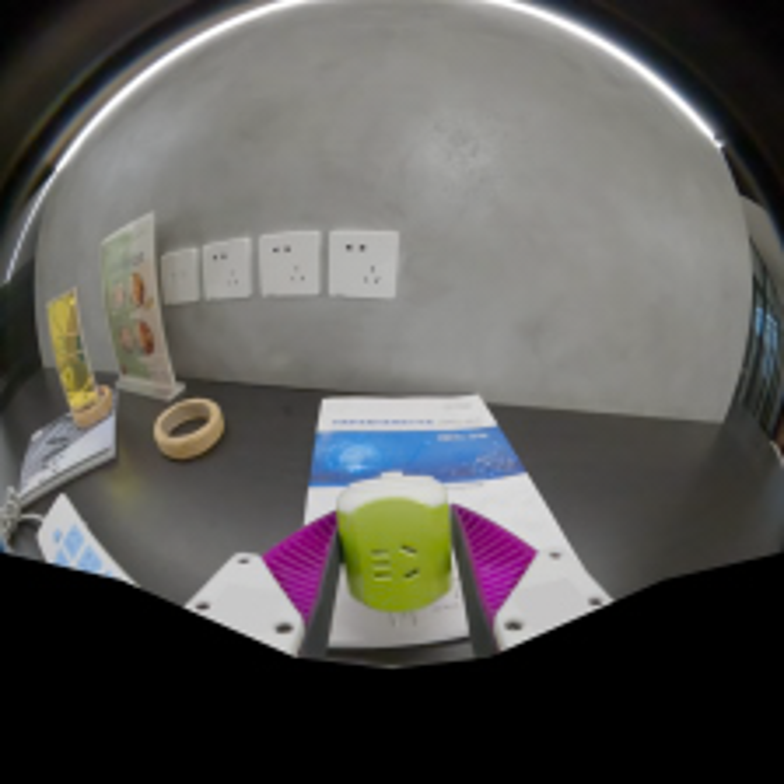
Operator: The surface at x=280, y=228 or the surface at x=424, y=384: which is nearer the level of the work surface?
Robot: surface at x=424, y=384
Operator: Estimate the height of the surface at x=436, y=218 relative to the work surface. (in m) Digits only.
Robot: 0.251
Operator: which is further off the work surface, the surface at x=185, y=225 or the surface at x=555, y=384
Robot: surface at x=185, y=225
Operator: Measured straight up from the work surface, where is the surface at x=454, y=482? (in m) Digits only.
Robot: 0.021
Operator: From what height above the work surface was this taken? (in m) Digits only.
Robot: 0.228
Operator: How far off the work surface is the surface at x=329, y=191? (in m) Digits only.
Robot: 0.286
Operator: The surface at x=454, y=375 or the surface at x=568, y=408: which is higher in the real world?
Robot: surface at x=454, y=375
